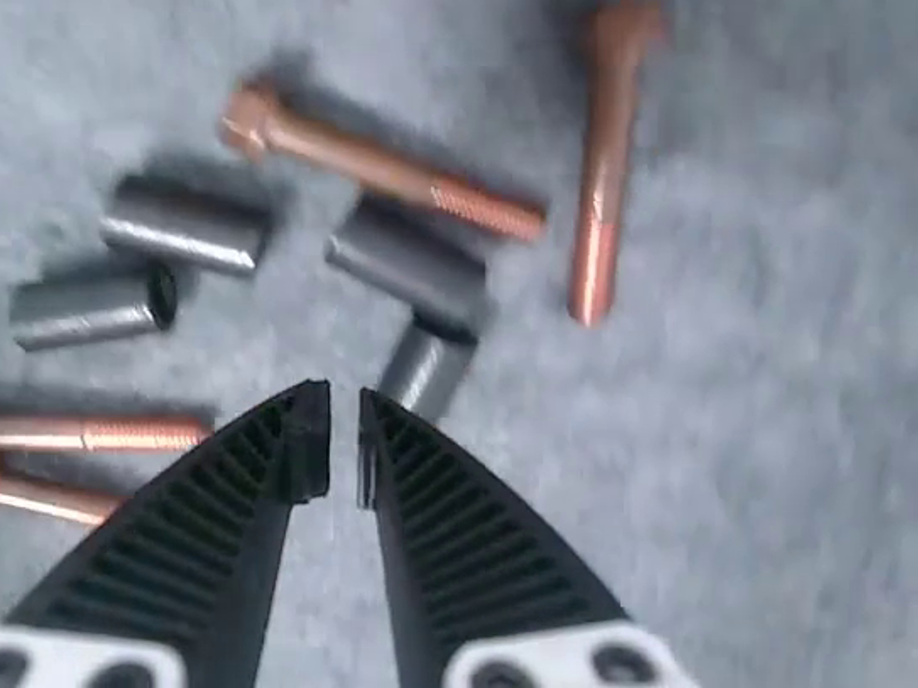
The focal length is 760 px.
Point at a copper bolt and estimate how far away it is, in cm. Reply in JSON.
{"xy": [259, 125], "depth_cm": 15.8}
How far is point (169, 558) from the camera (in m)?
0.090
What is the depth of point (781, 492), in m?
0.202
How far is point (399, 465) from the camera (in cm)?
11.2
